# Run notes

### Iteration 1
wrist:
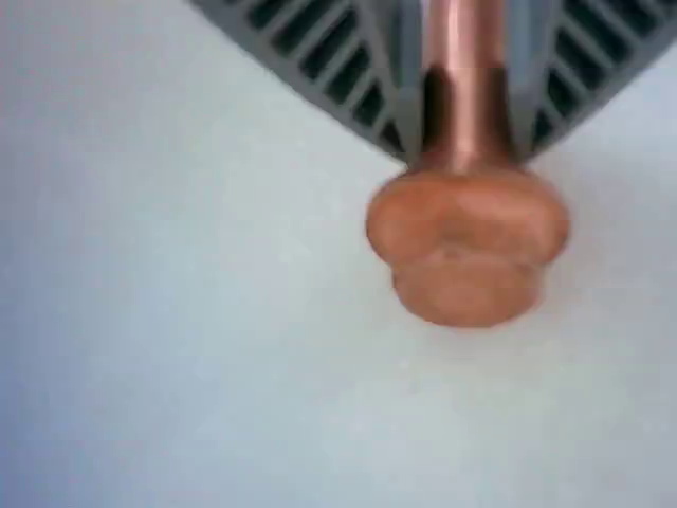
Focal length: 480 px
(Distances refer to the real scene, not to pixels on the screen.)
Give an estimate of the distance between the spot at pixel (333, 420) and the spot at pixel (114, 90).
around 0.107 metres


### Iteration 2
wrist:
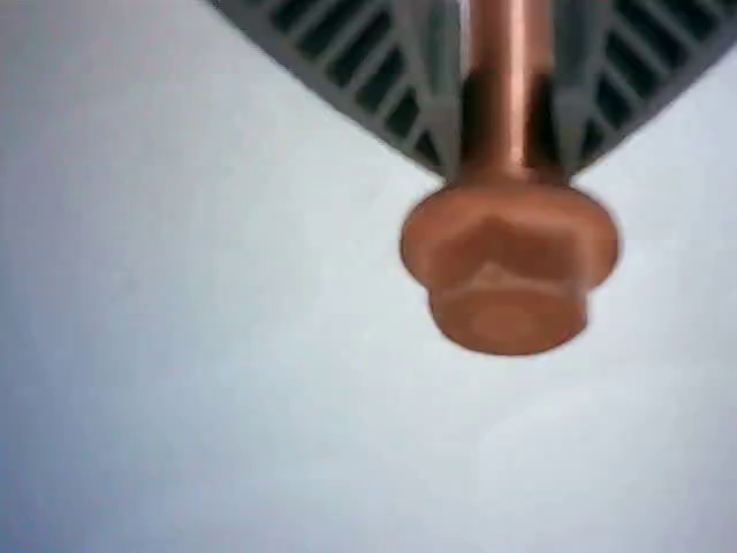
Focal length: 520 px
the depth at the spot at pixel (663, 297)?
around 0.194 metres

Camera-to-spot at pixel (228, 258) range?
around 0.189 metres

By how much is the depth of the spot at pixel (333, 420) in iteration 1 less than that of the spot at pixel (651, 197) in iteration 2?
0.035 metres

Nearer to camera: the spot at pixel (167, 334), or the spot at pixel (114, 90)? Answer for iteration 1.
the spot at pixel (114, 90)


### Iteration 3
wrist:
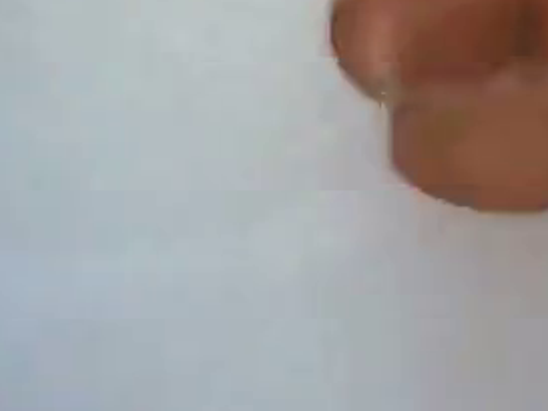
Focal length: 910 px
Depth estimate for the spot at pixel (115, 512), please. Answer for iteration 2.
around 0.229 metres


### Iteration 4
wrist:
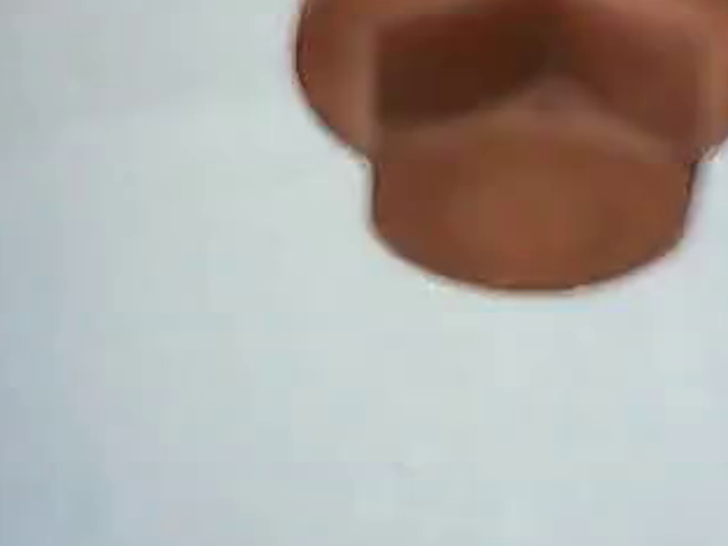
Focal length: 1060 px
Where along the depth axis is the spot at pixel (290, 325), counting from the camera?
around 0.219 metres


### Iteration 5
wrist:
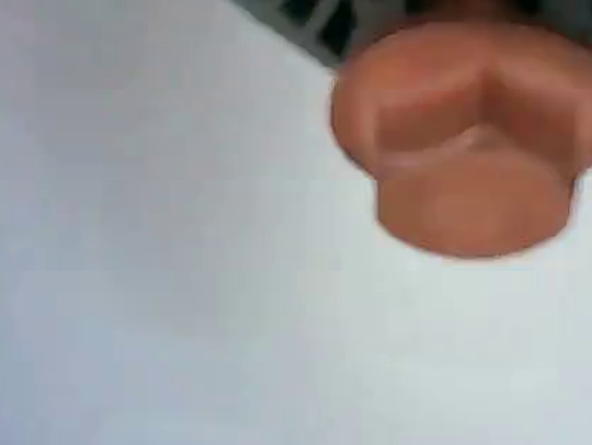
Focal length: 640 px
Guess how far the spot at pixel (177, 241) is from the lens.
around 0.306 metres


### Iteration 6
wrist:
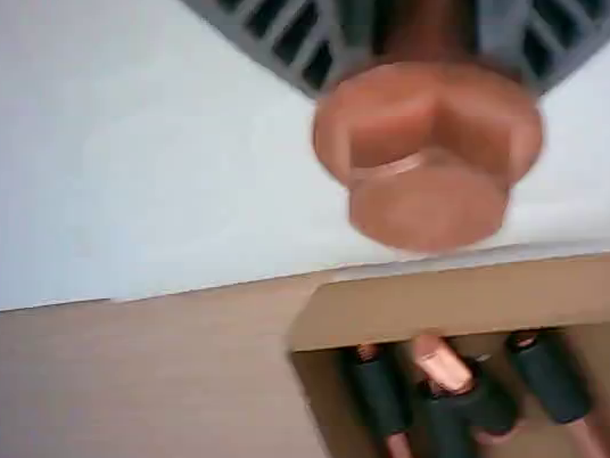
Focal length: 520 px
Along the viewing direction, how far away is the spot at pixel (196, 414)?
around 0.293 metres

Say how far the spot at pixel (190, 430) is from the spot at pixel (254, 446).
around 0.037 metres

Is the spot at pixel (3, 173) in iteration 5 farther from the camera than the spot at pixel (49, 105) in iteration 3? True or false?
true

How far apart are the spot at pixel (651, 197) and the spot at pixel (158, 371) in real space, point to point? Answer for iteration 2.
around 0.192 metres

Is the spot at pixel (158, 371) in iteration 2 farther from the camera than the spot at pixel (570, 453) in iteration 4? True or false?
false

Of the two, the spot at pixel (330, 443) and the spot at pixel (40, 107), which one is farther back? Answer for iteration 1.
the spot at pixel (330, 443)

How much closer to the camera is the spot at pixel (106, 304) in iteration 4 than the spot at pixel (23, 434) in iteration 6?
0.051 metres

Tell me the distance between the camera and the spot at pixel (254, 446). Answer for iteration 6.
around 0.297 metres

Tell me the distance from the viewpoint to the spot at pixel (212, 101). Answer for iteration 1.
around 0.104 metres

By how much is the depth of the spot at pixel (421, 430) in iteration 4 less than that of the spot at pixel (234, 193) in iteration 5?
0.078 metres

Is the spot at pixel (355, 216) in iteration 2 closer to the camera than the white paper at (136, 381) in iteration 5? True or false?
true

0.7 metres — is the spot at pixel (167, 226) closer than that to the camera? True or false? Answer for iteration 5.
true

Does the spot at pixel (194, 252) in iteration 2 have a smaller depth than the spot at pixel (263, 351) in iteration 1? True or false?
false

